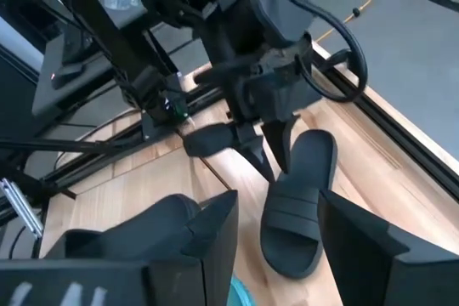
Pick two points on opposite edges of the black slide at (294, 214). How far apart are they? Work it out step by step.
True span ≈ 23.7 cm
Endpoints: (285, 276), (308, 130)
Span in pixels = √((308 − 285)² + (276 − 130)²) = 148 px
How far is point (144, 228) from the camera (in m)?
0.300
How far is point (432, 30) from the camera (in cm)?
181.1
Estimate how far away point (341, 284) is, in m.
0.084
